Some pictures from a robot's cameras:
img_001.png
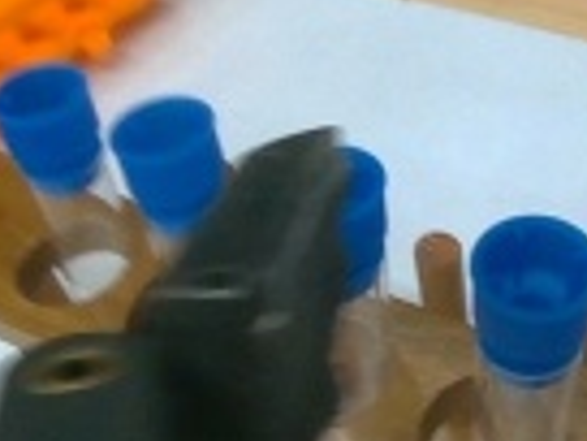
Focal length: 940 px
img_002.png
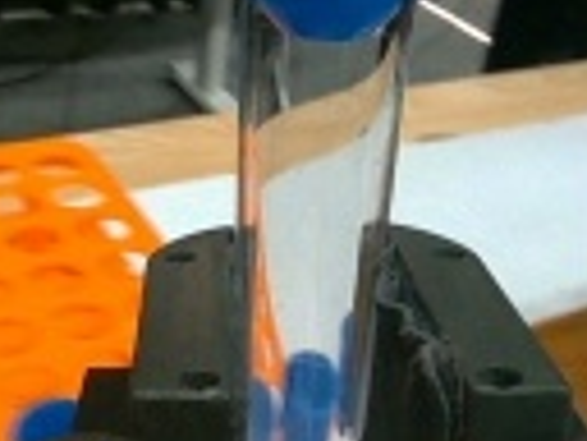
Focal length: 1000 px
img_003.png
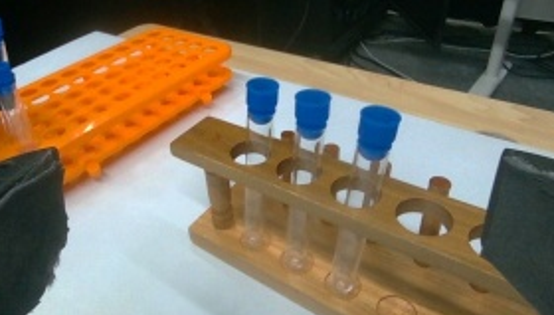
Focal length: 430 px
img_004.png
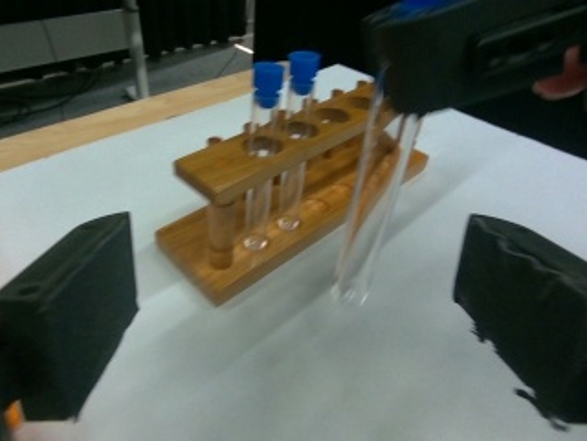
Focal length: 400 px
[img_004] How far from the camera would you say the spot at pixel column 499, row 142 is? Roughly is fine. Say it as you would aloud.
Forty-four centimetres
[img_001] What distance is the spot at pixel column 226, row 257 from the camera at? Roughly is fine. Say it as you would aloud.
Eight centimetres
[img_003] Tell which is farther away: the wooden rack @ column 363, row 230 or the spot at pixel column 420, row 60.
The spot at pixel column 420, row 60
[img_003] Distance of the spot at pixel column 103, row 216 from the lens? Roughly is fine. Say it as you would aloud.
Thirty-one centimetres
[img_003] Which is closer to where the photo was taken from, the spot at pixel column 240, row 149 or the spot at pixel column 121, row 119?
The spot at pixel column 240, row 149
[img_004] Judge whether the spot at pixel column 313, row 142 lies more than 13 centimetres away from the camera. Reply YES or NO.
YES
